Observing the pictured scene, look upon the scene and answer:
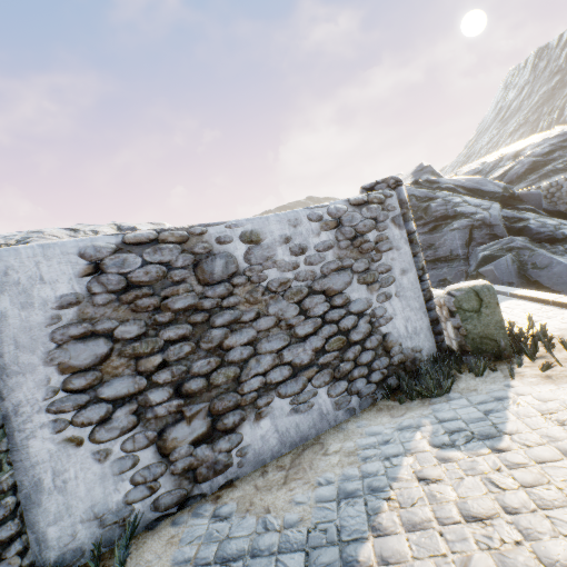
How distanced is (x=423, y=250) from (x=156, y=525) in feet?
43.7

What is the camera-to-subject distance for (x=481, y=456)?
3.51m

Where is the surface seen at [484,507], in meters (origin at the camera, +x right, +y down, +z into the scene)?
(1.56, 1.72, 2.92)

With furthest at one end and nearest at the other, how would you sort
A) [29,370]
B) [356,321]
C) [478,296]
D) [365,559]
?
1. [478,296]
2. [356,321]
3. [29,370]
4. [365,559]

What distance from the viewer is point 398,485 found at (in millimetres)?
3419

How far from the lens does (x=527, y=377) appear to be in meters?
4.81

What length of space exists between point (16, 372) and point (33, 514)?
1244 mm

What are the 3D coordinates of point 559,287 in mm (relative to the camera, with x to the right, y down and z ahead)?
(8651, 85, 11215)

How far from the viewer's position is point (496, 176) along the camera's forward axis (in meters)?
21.8

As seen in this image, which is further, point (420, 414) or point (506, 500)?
point (420, 414)

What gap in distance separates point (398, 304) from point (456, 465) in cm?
252

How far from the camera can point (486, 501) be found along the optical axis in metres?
2.97

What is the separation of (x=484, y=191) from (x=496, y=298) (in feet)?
37.5

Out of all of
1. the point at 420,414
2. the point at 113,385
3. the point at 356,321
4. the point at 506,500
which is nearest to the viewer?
the point at 506,500

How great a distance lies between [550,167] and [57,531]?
25651mm

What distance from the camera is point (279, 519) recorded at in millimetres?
3380

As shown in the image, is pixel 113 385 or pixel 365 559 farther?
pixel 113 385

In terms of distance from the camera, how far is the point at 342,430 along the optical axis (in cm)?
467

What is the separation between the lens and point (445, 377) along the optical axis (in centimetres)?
525

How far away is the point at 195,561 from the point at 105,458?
1.26m

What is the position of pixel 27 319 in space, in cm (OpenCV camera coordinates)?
(-241, 33, 338)

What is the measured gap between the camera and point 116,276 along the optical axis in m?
3.76
